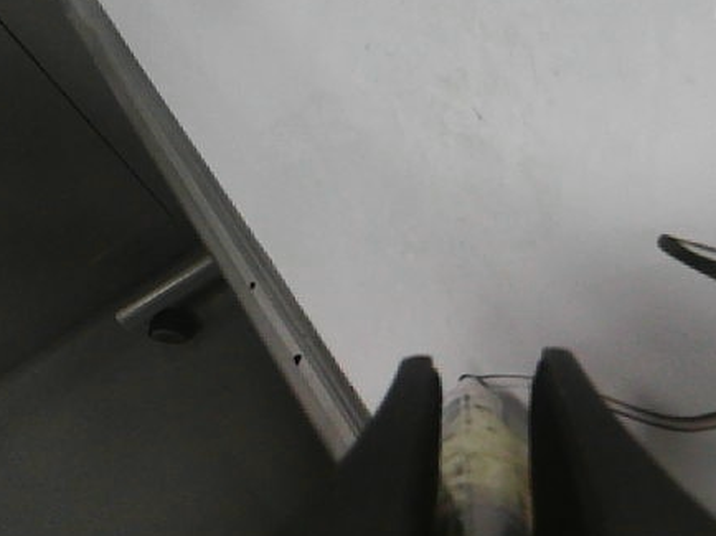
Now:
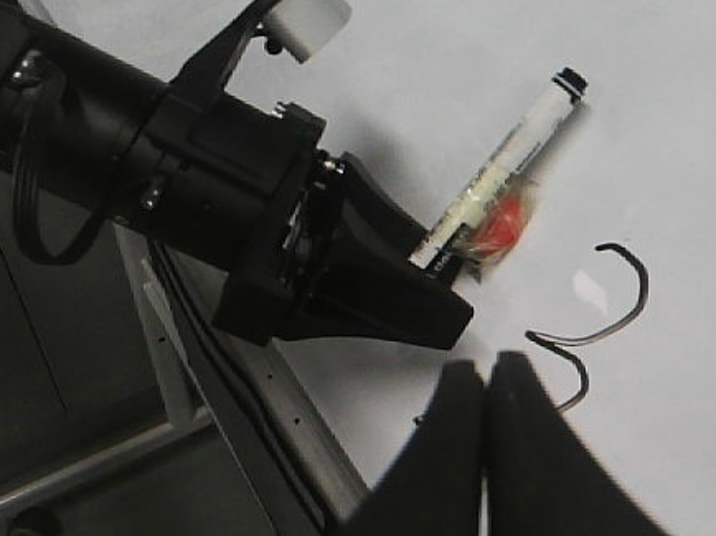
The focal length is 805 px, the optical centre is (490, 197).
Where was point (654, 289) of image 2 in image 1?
out of view
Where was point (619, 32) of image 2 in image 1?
out of view
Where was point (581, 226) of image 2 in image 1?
out of view
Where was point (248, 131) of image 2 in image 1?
moved
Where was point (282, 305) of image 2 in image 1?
moved
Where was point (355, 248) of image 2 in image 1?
moved
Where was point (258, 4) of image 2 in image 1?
moved
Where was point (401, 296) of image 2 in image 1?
moved
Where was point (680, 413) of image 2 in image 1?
out of view
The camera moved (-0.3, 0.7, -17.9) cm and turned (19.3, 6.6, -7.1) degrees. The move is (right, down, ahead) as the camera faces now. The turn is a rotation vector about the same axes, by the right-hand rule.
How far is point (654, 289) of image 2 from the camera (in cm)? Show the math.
Same point in image 1: out of view, so can't triangulate
Depth ≈ 31.0 cm
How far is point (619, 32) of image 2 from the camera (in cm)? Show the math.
Same point in image 1: out of view, so can't triangulate
Depth ≈ 35.7 cm
